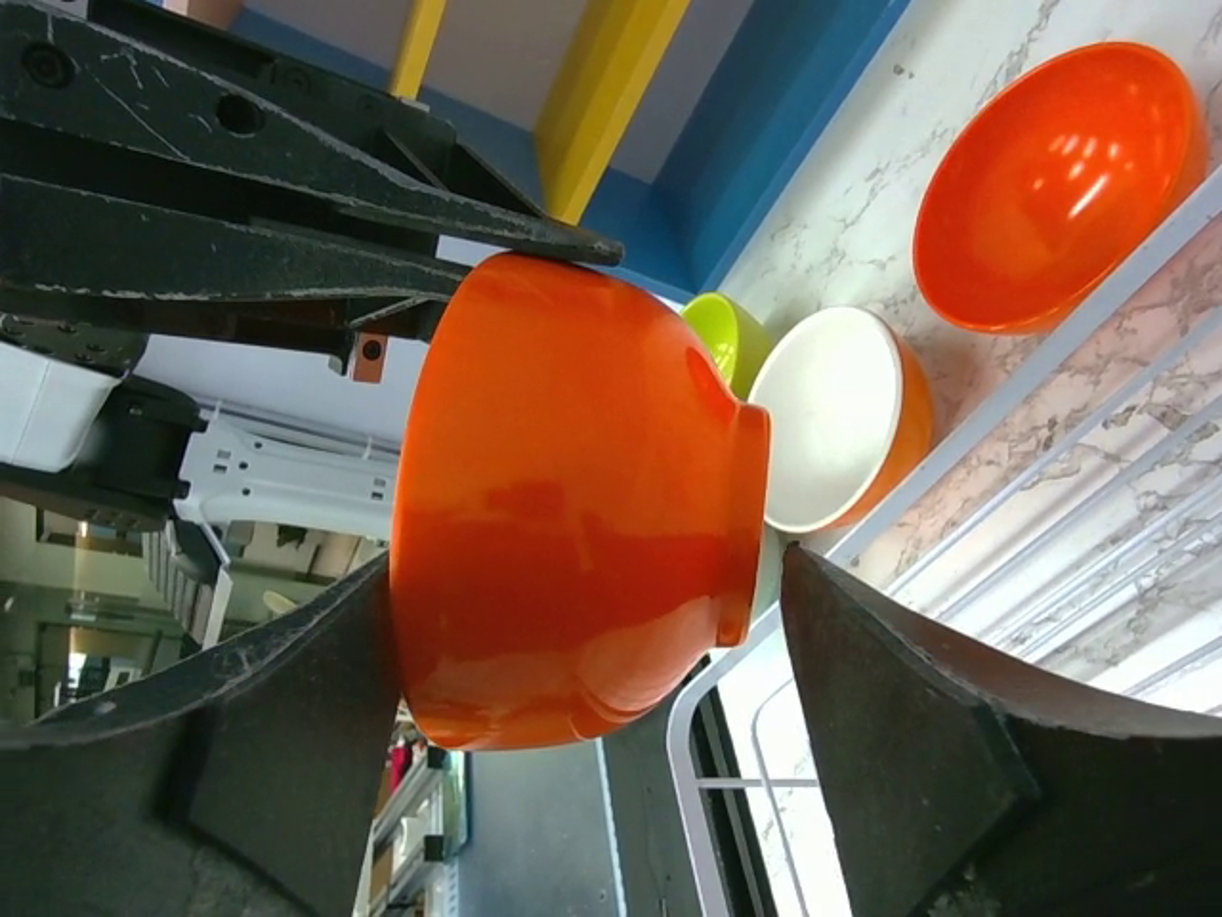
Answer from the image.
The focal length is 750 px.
[request] Please work out how wide the red-orange bowl at (583, 467) is. (Unit: cm)
[reply] 7 cm
[request] Of the dish rack at (1079, 562) and the lime-yellow bowl at (736, 339), which is a longer way from the camera?
[reply] The lime-yellow bowl
[request] Find the real distance, not the image one, between the red-orange bowl at (583, 467) and the lime-yellow bowl at (736, 339). (Unit: cm)
[reply] 35 cm
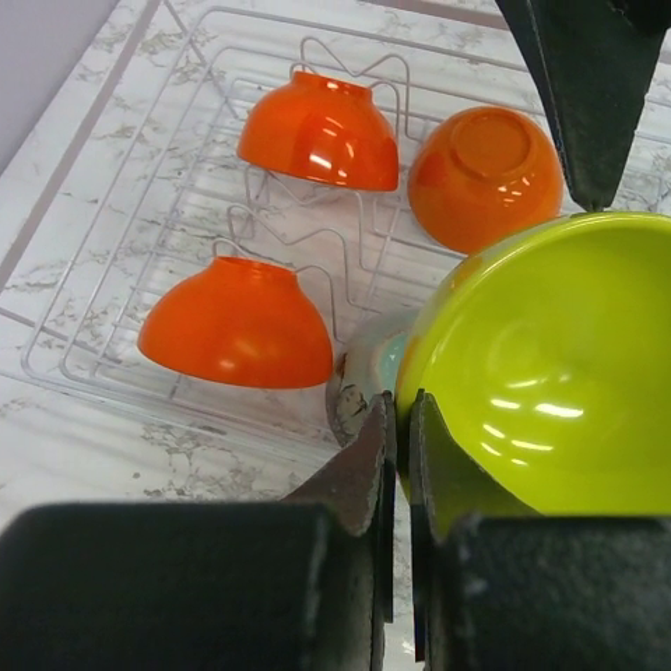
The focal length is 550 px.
[request] Please work out how wide the orange bowl at (318, 129) is. (Unit: cm)
[reply] 9 cm
[request] Of the orange bowl at (318, 129) and the lime-yellow bowl at (592, 352), which is a longer way from the camera?
[reply] The orange bowl
[request] Find the real distance, not the image one, between the orange bowl at (318, 129) and the lime-yellow bowl at (592, 352). (Unit: cm)
[reply] 23 cm
